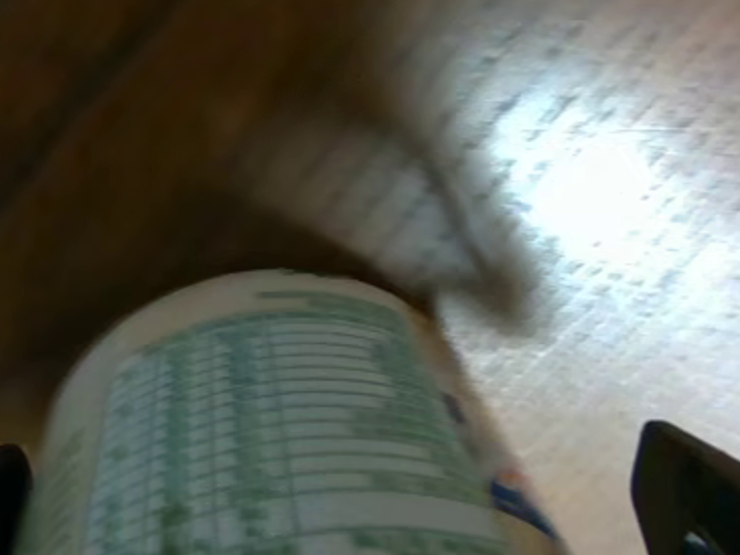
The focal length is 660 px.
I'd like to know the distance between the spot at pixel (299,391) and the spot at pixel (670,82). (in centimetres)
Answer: Somewhere around 7.0 cm.
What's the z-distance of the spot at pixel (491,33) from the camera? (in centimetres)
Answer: Roughly 8.7 cm.
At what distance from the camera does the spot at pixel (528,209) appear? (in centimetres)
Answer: 10.3 cm from the camera.
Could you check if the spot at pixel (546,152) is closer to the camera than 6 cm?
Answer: no
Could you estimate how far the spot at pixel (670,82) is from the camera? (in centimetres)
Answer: The depth is 9.7 cm.
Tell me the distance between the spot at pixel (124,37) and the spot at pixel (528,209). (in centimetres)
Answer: 6.3 cm or so.
